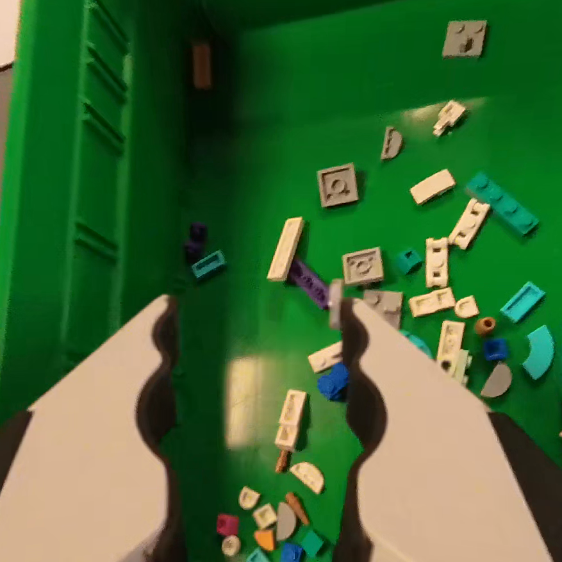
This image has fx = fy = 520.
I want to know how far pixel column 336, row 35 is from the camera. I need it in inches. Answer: approximately 10.7 inches
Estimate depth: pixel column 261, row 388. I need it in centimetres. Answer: approximately 22.9 centimetres
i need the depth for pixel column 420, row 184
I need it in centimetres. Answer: approximately 23.2 centimetres
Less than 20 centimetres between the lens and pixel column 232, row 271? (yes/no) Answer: no
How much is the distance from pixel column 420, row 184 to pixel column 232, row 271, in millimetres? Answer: approximately 92 millimetres
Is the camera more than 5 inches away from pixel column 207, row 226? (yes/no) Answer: yes
